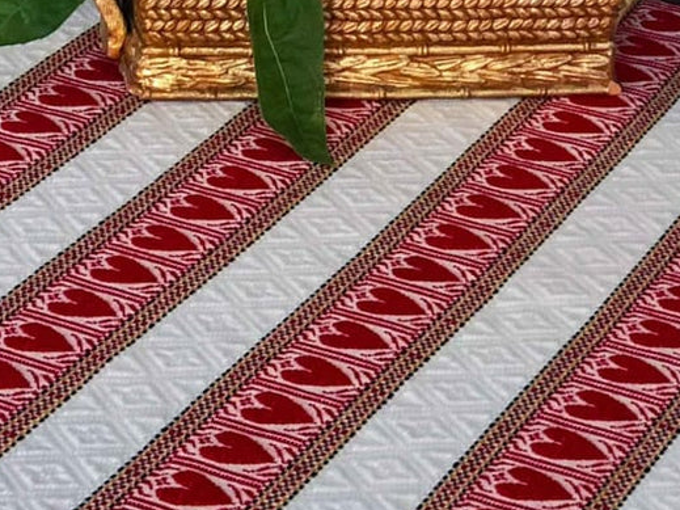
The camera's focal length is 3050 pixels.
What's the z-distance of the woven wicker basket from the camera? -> 1.7 m
